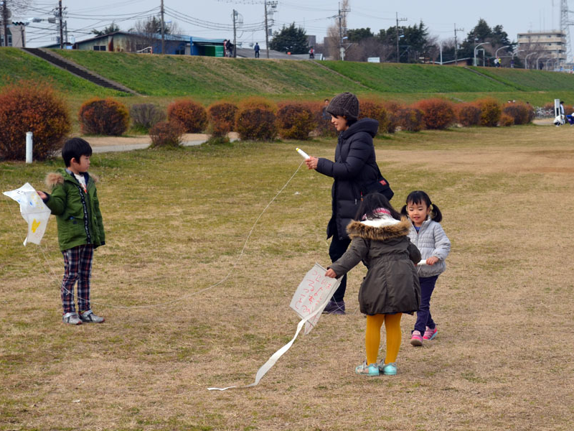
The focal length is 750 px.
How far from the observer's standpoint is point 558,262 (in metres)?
8.48

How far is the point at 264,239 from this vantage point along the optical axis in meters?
10.0

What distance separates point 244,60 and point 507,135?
3473 centimetres

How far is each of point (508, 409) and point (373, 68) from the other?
78.0 metres

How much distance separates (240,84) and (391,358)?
5688cm

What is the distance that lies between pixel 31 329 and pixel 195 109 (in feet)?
90.2

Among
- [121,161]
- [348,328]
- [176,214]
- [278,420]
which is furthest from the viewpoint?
[121,161]

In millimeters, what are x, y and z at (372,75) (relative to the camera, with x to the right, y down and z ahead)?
(8757, -14447, 76624)

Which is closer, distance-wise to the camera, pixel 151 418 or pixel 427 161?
pixel 151 418

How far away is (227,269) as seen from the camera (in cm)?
818

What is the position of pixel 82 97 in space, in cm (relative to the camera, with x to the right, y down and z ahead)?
(-1161, -669, 4243)

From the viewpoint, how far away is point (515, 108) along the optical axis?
49178 millimetres

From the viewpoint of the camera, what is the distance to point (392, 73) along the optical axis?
79585 mm

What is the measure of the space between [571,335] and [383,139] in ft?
89.4

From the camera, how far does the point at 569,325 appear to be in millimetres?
5896

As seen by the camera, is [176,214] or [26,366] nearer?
[26,366]

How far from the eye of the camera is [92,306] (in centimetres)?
655

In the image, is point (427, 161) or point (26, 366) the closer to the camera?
point (26, 366)

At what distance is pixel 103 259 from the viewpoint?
856 centimetres

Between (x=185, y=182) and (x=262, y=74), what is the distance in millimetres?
50368

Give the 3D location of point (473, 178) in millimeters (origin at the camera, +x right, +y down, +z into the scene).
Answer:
(4446, -883, 17730)

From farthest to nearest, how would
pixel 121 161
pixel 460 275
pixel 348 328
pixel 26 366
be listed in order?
pixel 121 161 → pixel 460 275 → pixel 348 328 → pixel 26 366

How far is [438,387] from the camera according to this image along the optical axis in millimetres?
4486
